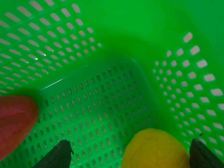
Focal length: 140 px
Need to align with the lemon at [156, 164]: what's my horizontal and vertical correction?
Right: 0.019 m; down: 0.003 m.
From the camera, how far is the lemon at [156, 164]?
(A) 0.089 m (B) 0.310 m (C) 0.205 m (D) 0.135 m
(A)
